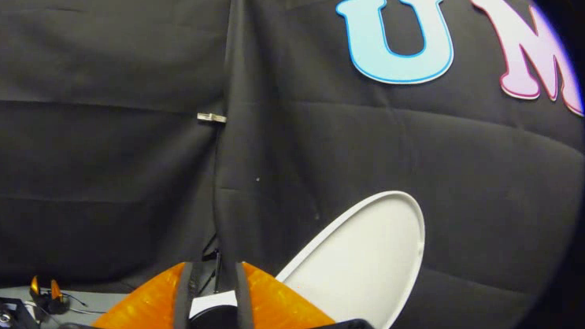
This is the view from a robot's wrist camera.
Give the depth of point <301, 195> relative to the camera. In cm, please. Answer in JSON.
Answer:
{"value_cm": 87.9}
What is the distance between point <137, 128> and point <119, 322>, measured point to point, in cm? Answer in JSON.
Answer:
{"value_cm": 84.5}
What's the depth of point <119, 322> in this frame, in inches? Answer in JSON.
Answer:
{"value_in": 2.4}
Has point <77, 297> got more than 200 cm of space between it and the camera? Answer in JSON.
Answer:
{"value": false}
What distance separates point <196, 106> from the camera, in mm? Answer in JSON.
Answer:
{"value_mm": 876}
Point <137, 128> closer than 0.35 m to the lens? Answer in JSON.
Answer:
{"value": false}
